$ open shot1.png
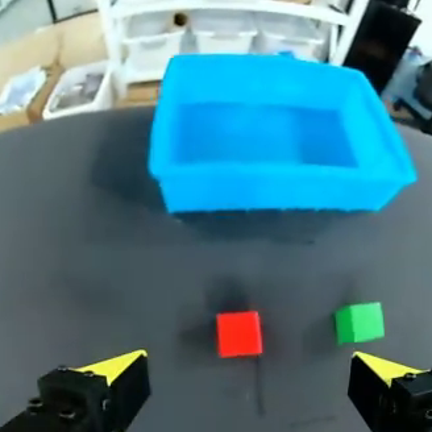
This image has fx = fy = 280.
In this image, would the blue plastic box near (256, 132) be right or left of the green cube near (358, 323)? Left.
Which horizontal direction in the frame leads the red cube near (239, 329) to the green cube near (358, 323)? Right.
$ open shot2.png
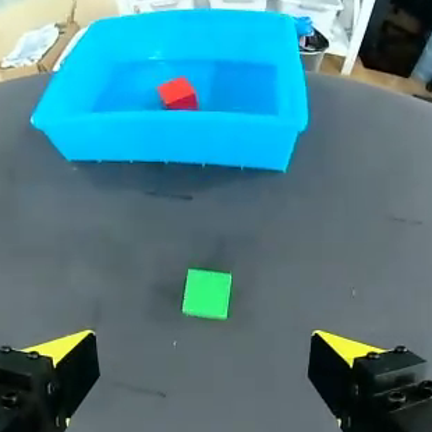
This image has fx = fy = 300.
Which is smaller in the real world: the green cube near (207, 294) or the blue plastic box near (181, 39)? The green cube.
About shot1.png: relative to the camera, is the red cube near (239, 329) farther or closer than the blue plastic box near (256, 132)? Closer.
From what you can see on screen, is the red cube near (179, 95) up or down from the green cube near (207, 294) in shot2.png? Up.
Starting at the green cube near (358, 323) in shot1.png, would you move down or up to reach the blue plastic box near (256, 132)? Up.
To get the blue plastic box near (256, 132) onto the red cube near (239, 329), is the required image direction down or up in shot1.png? Down.
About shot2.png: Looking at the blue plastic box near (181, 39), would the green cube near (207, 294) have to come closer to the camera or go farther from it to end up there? Farther.
